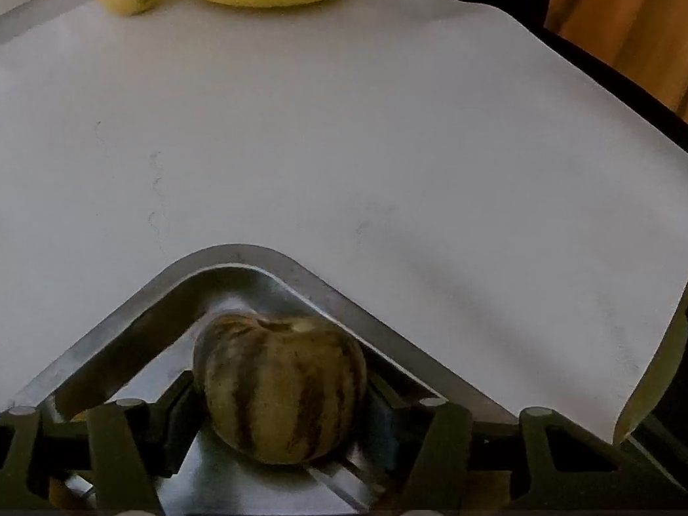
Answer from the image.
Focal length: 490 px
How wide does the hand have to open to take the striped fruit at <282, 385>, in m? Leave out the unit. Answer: 0.043
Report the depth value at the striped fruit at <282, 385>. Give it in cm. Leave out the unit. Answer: 11.2
